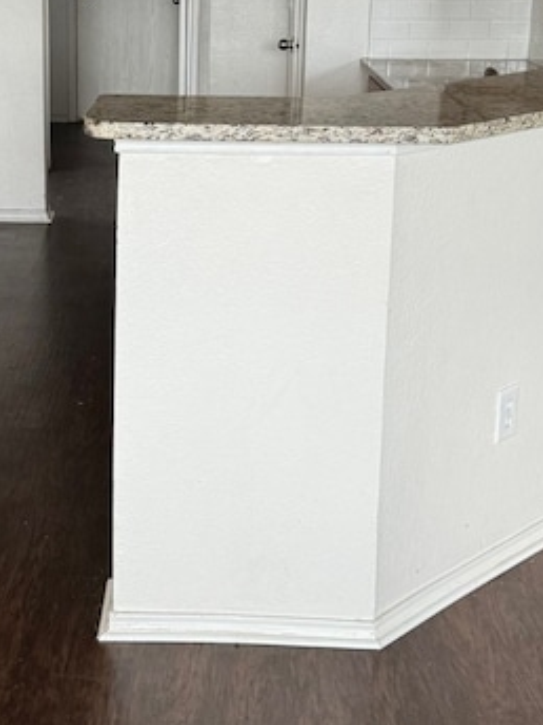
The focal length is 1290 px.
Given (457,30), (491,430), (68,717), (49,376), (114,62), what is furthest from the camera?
(114,62)

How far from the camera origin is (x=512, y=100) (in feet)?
8.81

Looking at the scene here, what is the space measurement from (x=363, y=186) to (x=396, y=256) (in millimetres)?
154

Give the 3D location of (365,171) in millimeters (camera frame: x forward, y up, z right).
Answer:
(2392, 354, 173)

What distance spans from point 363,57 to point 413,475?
2.51 meters

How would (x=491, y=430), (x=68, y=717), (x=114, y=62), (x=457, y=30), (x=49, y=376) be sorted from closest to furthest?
1. (x=68, y=717)
2. (x=491, y=430)
3. (x=49, y=376)
4. (x=457, y=30)
5. (x=114, y=62)

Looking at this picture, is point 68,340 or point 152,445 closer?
point 152,445

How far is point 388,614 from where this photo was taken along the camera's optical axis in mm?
2730

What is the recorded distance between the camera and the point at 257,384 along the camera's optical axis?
2.54 metres

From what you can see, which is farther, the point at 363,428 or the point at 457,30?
the point at 457,30

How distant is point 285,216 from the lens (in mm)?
2418

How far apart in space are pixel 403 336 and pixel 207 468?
46cm

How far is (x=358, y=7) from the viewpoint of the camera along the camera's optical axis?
4.78 meters

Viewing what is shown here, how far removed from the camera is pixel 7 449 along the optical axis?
3.53 metres

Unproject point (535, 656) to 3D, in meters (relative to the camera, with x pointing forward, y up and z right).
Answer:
(2.71, -0.57, 0.52)

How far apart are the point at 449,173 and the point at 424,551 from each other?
2.64 ft

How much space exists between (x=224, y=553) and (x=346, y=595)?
0.84ft

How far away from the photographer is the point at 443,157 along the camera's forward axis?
2481 mm

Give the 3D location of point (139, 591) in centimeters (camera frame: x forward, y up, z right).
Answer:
(267, -46, -27)

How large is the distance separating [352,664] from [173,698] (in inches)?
14.5

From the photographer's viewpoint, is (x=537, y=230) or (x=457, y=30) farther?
(x=457, y=30)

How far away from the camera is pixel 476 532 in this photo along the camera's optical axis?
295 cm

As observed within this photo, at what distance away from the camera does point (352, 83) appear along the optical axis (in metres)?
4.80
